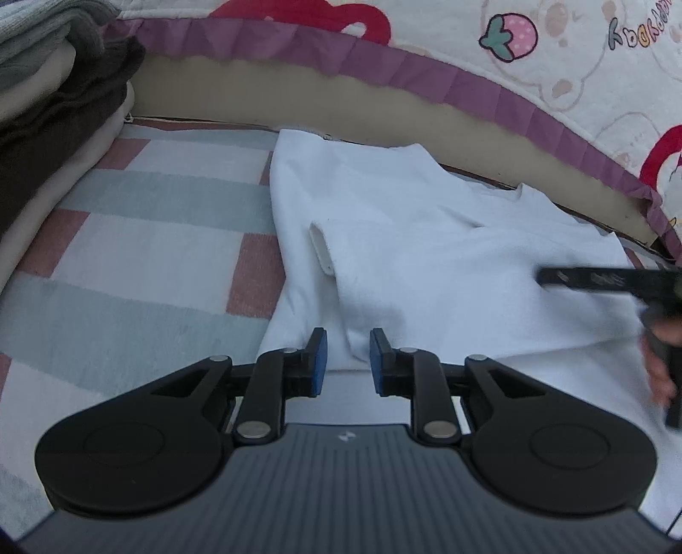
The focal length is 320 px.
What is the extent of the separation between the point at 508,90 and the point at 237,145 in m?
0.324

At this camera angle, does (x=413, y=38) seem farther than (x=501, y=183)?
No

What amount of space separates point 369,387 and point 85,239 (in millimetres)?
228

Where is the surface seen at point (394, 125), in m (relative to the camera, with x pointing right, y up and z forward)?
(0.062, 0.167, 0.347)

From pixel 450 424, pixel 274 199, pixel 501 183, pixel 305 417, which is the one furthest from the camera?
pixel 501 183

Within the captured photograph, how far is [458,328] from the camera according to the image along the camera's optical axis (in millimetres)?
182

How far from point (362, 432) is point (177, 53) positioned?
0.388 metres

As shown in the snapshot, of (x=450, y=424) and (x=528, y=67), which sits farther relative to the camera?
(x=528, y=67)

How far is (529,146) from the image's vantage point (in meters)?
0.353

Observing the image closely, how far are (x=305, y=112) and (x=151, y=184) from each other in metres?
0.189

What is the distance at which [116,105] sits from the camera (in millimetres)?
222

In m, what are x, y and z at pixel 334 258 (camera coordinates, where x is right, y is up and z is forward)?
(-0.004, 0.005, 0.175)

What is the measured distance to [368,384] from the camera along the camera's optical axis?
170 mm

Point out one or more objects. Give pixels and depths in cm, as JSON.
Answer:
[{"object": "checked blanket", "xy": [127, 256], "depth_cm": 18.5}, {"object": "white T-shirt", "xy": [426, 256], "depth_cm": 21.1}, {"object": "purple frill", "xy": [426, 81], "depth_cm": 30.3}]

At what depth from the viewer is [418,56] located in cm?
28.2

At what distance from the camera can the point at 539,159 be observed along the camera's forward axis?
365 mm

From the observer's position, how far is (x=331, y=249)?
17.9 cm

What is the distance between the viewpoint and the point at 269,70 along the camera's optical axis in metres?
0.292
